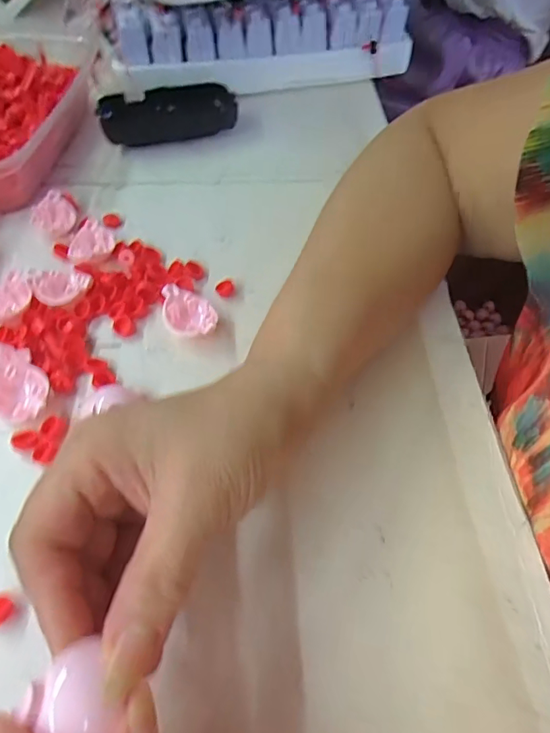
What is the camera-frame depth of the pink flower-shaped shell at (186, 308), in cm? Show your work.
Edges: (162, 313), (217, 313)
Actual span parallel to the image plane: about 3.3 cm
Apparent span = 217 - 162 = 55 px
Focal length: about 490 px
Depth = focal length * actual span / apparent span = 490 * 3.3 / 55 = 29.4 cm
